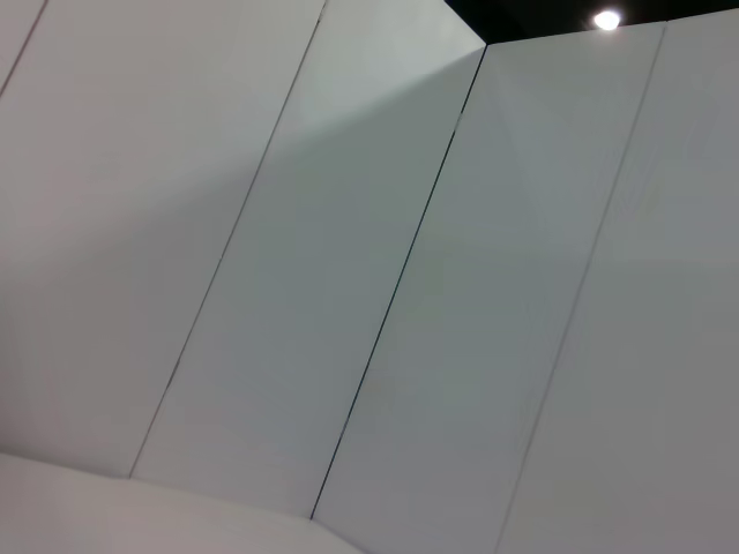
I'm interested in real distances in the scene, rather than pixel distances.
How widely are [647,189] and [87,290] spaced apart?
2.912 ft

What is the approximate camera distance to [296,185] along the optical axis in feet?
4.059

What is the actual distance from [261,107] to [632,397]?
0.738 m

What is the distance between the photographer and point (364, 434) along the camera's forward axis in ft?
4.373

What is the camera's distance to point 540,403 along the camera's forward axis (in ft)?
3.698

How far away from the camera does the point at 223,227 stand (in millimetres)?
1155

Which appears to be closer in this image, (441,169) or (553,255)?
(553,255)

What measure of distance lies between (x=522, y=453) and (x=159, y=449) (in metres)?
0.577

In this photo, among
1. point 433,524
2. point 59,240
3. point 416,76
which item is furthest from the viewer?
point 416,76

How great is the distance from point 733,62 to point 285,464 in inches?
40.08

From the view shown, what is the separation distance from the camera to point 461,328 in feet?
4.209

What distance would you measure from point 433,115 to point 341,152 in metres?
0.247

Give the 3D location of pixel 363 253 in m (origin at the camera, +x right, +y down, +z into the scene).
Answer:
(0.002, -0.056, 1.349)

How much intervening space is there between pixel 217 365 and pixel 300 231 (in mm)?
276

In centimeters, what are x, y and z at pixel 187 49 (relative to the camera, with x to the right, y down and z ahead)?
(-26.5, -35.5, 107.7)

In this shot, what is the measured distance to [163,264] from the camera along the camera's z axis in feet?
3.600

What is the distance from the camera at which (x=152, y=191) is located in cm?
107.0

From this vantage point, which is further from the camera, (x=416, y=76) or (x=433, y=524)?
(x=416, y=76)

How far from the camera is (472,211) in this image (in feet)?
4.491

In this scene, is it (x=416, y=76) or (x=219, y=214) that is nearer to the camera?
(x=219, y=214)

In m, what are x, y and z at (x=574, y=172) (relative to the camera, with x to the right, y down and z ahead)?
(0.377, -0.196, 1.257)

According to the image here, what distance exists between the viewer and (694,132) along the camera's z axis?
3.738ft

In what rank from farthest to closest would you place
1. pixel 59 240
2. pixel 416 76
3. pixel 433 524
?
1. pixel 416 76
2. pixel 433 524
3. pixel 59 240
